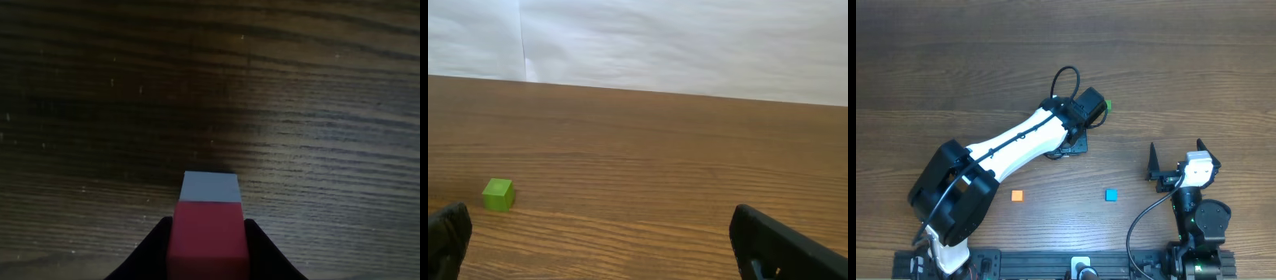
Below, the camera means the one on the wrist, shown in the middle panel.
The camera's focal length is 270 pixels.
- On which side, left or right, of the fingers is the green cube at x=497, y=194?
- Left, I think.
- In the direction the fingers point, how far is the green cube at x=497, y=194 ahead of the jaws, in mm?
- Approx. 159mm.
